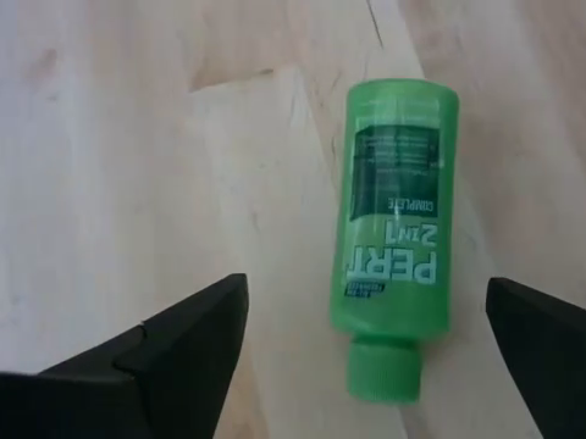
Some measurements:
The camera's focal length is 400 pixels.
What's the distance to the spot at pixel column 448, row 42 from the camera position? Reply in plain English.
15cm or so.
Looking at this photo, what's the depth of the bottle near column 393, row 249? Reply in plain English.
Estimated at 11cm.
I want to know how far the spot at pixel column 552, row 156 is from the camera. Reply in plain English.
Roughly 14cm.
Checking: how far is the spot at pixel column 250, row 168 from my camera right now? Reply in plain English.
It's roughly 15cm from the lens.
I'm trying to figure out if the spot at pixel column 354, row 166 or the spot at pixel column 298, row 203 is closer to the camera. Which? Reply in plain English.
That would be the spot at pixel column 354, row 166.
